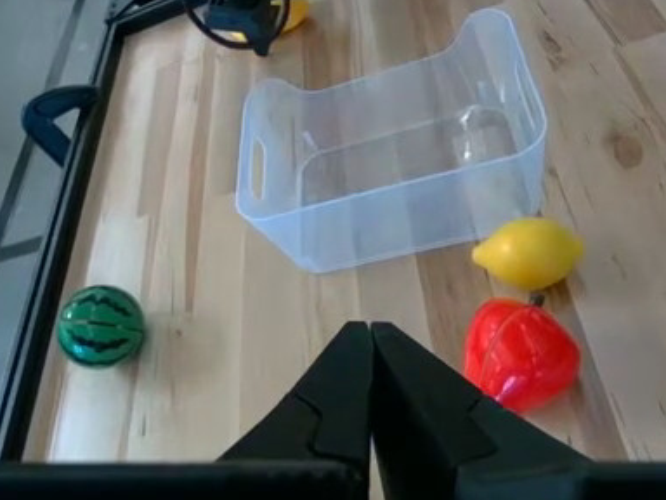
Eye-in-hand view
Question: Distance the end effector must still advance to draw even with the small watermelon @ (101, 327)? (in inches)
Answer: approx. 10.3 inches

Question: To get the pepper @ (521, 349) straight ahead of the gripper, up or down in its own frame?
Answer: down

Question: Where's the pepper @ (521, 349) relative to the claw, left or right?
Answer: right

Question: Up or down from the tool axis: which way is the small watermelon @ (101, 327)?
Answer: down

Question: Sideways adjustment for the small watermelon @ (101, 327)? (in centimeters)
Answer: 17.3 centimeters left

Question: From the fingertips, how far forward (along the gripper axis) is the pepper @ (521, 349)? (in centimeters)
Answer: approx. 16.2 centimeters

